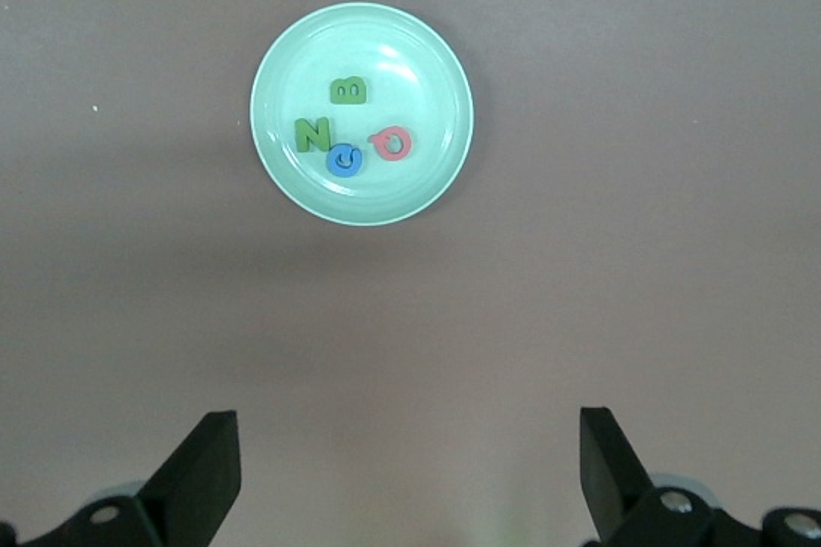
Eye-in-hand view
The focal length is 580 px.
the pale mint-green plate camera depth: 53.2 cm.
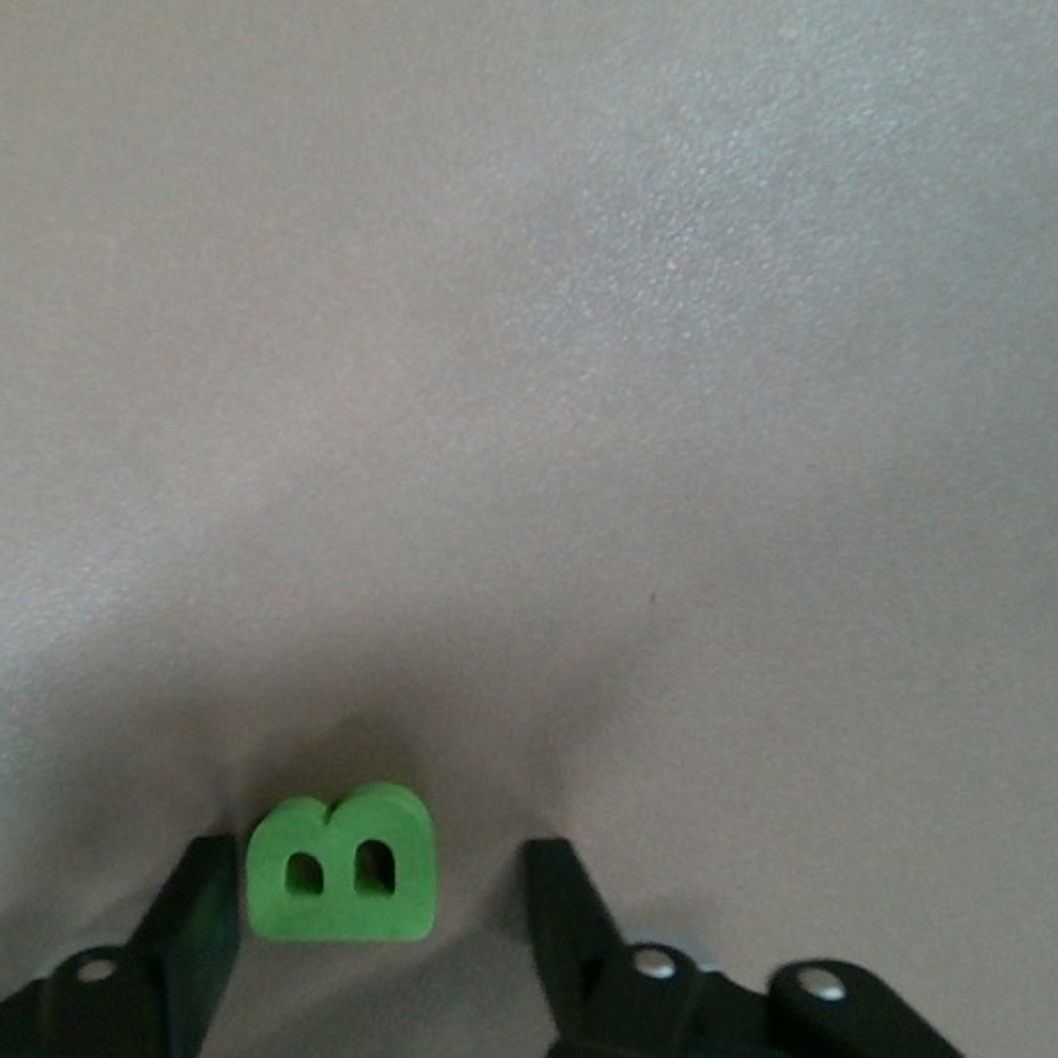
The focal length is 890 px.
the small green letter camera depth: 14.5 cm.
